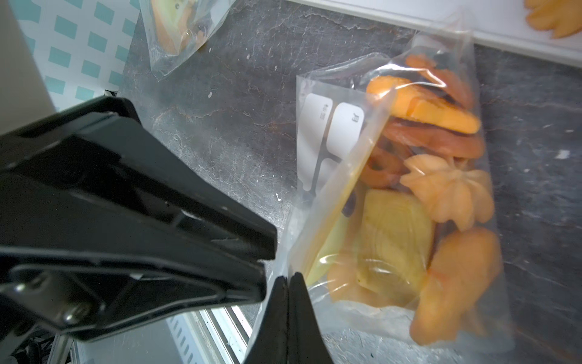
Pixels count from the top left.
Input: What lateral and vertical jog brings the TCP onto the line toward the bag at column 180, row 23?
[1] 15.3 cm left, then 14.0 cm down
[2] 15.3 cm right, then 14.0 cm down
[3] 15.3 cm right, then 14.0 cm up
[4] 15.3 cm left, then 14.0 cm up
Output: 4
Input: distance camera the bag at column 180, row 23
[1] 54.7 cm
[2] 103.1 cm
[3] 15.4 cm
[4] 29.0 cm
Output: 4
